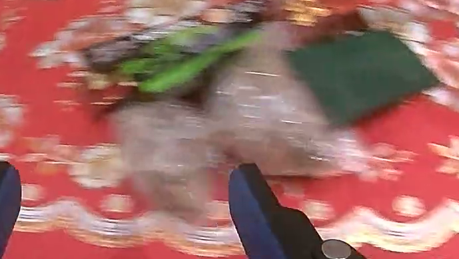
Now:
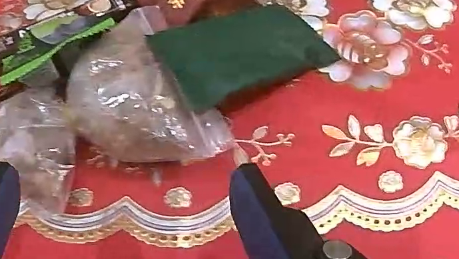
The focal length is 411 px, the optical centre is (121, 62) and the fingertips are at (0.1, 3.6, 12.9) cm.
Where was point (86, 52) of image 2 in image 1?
[229, 65]
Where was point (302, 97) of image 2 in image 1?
[413, 117]
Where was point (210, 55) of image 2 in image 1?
[342, 75]
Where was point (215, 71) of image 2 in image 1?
[348, 90]
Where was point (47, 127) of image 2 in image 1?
[192, 139]
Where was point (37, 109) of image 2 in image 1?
[181, 120]
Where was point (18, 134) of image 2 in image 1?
[163, 145]
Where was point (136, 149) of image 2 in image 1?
[286, 163]
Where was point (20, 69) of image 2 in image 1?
[162, 77]
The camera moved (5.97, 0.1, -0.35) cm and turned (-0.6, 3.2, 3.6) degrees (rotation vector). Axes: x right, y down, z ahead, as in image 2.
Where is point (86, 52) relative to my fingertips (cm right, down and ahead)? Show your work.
Match in image 1: (229, 65)
Lens distortion: small
With the camera's turn undone = (229, 65) rotated by (0.6, -3.2, -3.6) degrees = (205, 55)
Shift in x = 205 - 86 = 119 px
Pixels from centre = 205 - 121 = 84 px
Depth = (focal length · move right - pixels from centre · move ahead) / shift = (411 · 5.97 - 84 · (-0.35)) / 119 = (2453.67 - (-29.4)) / 119 = 2483.07 / 119 = 20.9 cm
Right of the camera = (x - centre x) · depth / focal length = (86 - 121) · 20.9 / 411 = -1.8 cm
Down from the camera = (y - centre y) · depth / focal length = (52 - 62) · 20.9 / 411 = -0.5 cm
From the fingertips = (right, down, depth) - fingertips = (-1.8, -0.5, 20.9) - (0.1, 3.6, 12.9) = (-1.9, -4.1, 8.0) cm
Would closing now pinch that exact spot? no
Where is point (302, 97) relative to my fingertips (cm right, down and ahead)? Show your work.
Match in image 1: (413, 117)
Lens distortion: too large to triangulate
Depth ≈ 19.5 cm
Right of the camera ≈ 9.2 cm
Down from the camera ≈ 1.8 cm
From the fingertips = (right, down, depth) - fingertips = (9.2, 1.8, 19.5) - (0.1, 3.6, 12.9) = (9.1, -1.8, 6.6) cm
Would closing now pinch that exact spot? no
